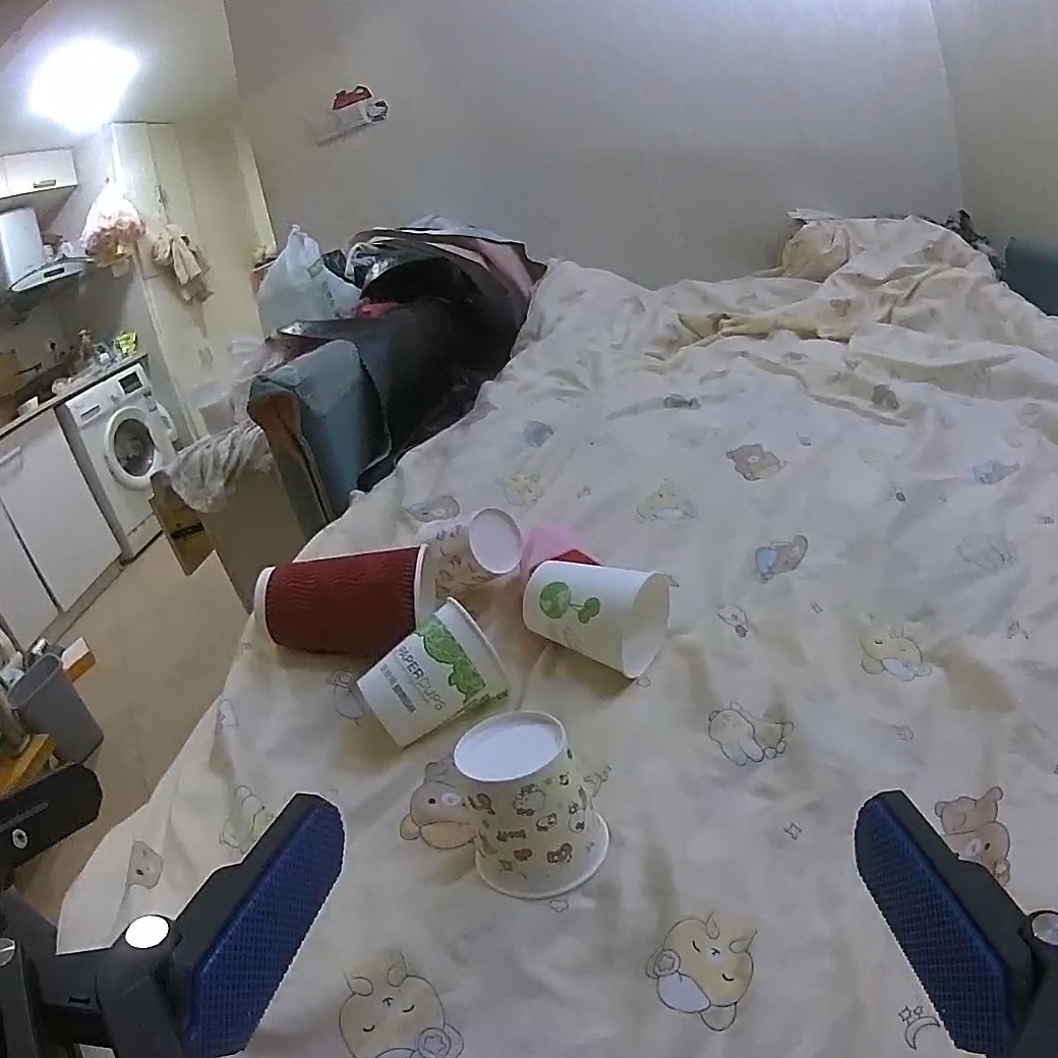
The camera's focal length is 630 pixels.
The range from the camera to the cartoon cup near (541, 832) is 0.27 metres.
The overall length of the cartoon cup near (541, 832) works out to 0.09 metres.
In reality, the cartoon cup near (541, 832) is 0.05 metres wide.
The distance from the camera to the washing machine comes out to 2.13 metres.
